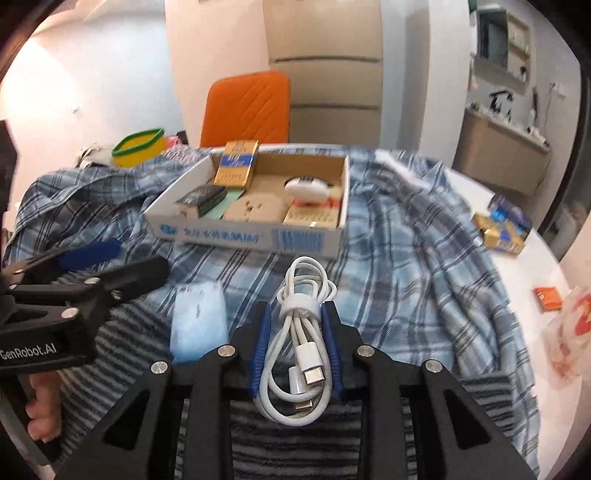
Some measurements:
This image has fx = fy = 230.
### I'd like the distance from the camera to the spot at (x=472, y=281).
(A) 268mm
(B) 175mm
(B)

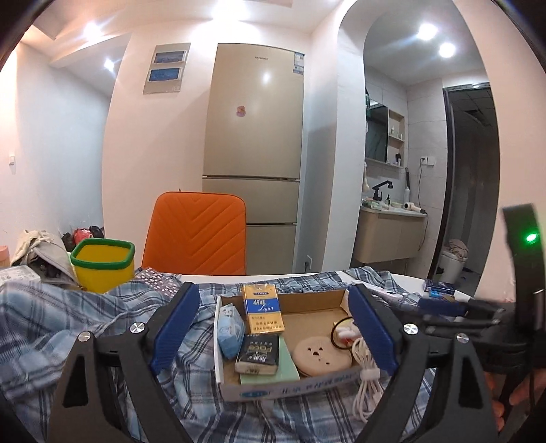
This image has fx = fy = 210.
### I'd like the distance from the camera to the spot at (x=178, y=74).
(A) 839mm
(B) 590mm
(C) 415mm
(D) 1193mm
(D)

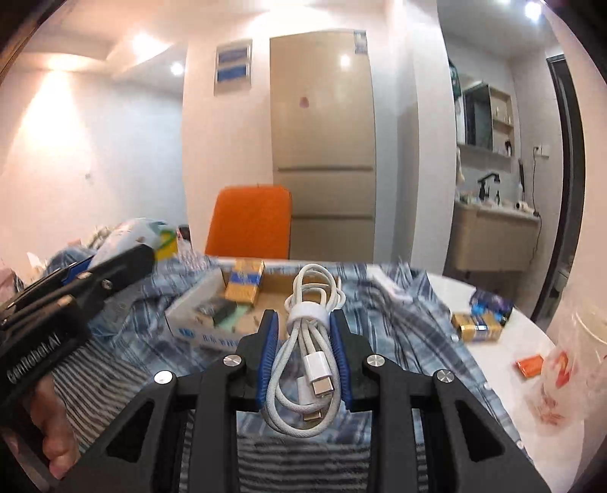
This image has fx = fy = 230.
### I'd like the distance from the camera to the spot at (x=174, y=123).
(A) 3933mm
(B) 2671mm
(B)

